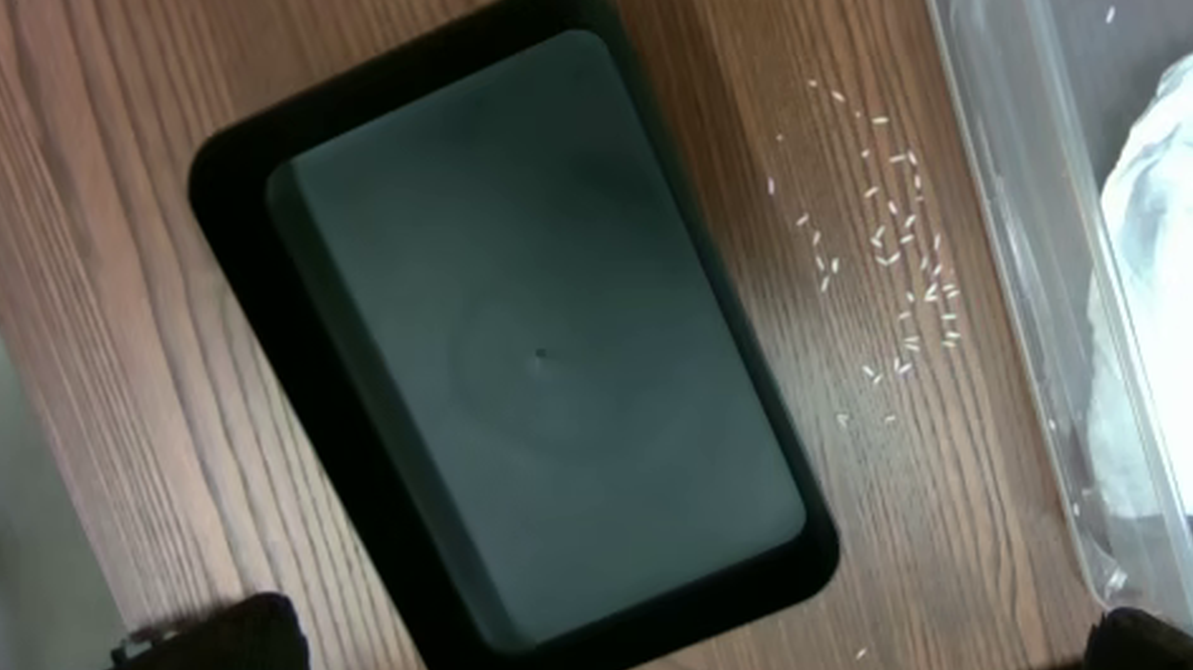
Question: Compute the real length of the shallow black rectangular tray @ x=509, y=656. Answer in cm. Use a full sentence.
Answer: The maximum extent of the shallow black rectangular tray @ x=509, y=656 is roughly 28.8 centimetres.

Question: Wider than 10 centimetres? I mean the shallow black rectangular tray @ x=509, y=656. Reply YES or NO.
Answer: YES

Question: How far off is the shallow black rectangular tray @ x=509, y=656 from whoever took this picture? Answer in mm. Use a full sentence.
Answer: The shallow black rectangular tray @ x=509, y=656 is at a depth of 392 millimetres.

